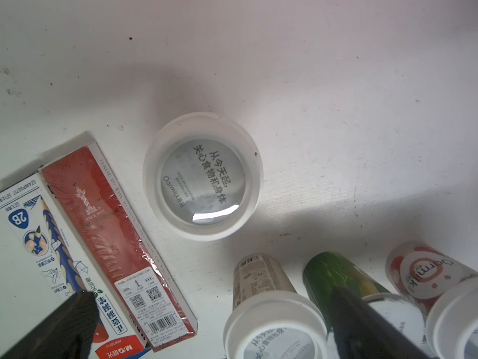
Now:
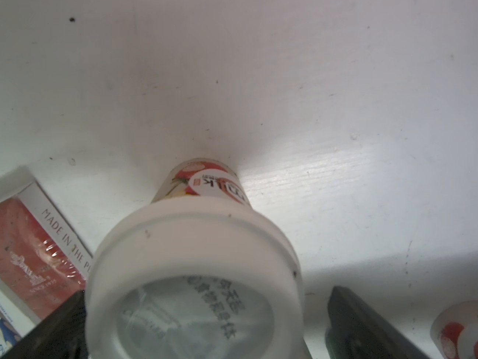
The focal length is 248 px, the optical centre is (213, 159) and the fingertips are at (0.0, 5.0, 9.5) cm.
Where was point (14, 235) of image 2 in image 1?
[81, 174]
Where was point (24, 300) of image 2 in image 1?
[78, 229]
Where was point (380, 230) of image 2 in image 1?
[331, 178]
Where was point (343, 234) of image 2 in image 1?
[305, 182]
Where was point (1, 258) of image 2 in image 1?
[69, 192]
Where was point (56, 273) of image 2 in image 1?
[104, 205]
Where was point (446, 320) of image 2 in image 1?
[393, 256]
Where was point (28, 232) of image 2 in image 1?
[91, 172]
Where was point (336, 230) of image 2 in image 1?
[300, 179]
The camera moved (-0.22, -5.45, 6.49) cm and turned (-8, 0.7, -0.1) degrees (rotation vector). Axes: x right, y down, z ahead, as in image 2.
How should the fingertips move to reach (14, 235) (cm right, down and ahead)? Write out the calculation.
Same point in image 1: (81, 174)
Lens distortion: small
With the camera's turn undone = (81, 174) rotated by (8, -0.7, 0.1) degrees = (77, 139)
Parallax in y = 139 - 235 = -96 px
Pixels from centre = 139 - 159 = -20 px
Depth = (focal length * move down - pixels from centre * move ahead) / parallax = (248 * (-5.45) - (-20) * 6.49) / (-96) = (-1351.6 - (-129.8)) / (-96) = -1221.8 / (-96) = 12.7 cm
Right of the camera ~ -10.2 cm
Down from the camera ~ 3.7 cm
From the fingertips = (right, down, depth) - fingertips = (-10.2, 3.7, 12.7) - (0.0, 5.0, 9.5) = (-10.2, -1.3, 3.2) cm
Between the fingers? no
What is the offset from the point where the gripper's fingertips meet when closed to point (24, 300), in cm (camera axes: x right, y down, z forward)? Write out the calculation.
Same point in image 1: (78, 229)
Lens distortion: small
With the camera's turn undone = (78, 229) rotated by (8, -0.7, 0.1) degrees = (78, 193)
Parallax in y = 193 - 300 = -107 px
Pixels from centre = 193 - 159 = 34 px
Depth = (focal length * move down - pixels from centre * move ahead) / parallax = (248 * (-5.45) - 34 * 6.49) / (-107) = (-1351.6 - 220.66) / (-107) = -1572.26 / (-107) = 14.7 cm
Right of the camera ~ -11.2 cm
Down from the camera ~ 7.8 cm
From the fingertips = (right, down, depth) - fingertips = (-11.2, 7.8, 14.7) - (0.0, 5.0, 9.5) = (-11.2, 2.8, 5.2) cm
Between the fingers? no
